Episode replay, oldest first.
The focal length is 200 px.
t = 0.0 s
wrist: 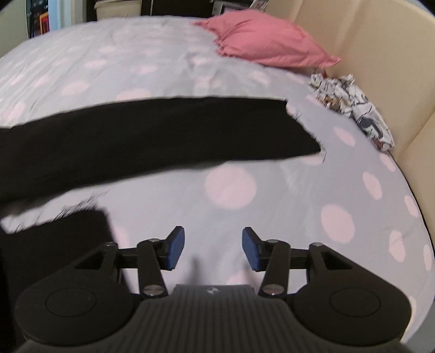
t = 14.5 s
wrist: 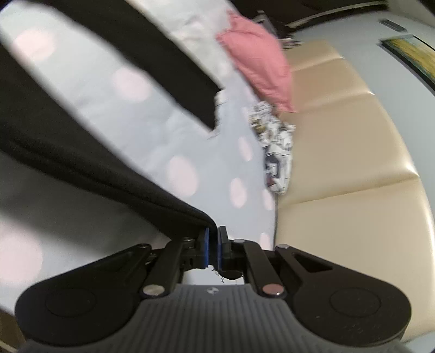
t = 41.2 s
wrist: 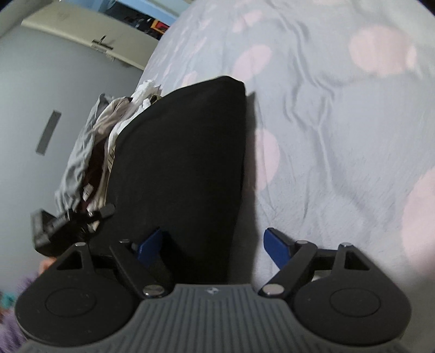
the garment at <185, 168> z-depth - 153 millimeters
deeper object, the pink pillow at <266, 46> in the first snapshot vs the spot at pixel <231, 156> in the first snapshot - The pink pillow at <266, 46> in the first snapshot
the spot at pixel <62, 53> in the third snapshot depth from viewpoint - 1269 millimeters
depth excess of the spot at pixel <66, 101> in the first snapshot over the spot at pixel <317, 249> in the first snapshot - 236 millimeters
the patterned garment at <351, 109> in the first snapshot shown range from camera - 492 millimeters
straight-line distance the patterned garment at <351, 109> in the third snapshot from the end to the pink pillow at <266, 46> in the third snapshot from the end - 340 millimeters
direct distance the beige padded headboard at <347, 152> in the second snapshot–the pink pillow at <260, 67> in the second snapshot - 450 millimeters
